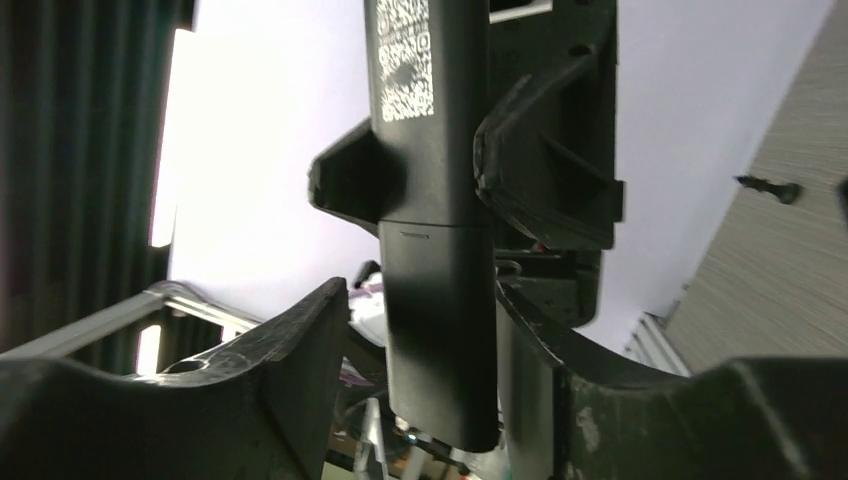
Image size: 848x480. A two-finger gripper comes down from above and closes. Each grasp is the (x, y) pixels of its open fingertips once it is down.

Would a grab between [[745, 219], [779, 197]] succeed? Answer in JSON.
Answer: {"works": false, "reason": "misses"}

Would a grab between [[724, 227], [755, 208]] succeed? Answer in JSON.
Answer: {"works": false, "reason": "misses"}

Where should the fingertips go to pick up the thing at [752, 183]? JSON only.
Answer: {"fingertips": [[759, 204], [772, 167]]}

